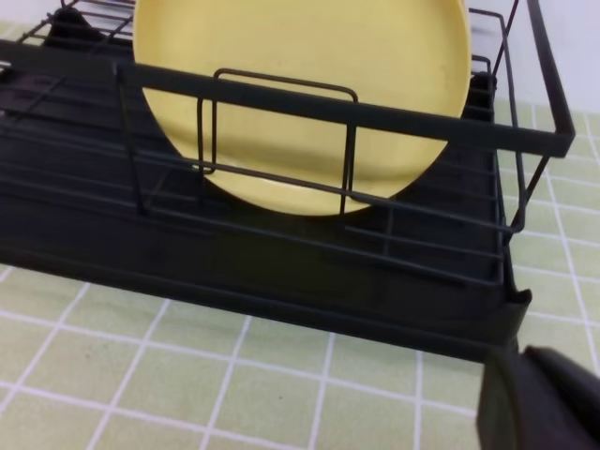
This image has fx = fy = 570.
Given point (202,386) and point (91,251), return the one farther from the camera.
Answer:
Point (91,251).
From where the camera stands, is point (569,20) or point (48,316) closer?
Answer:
Point (48,316).
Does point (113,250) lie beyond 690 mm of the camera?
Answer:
No.
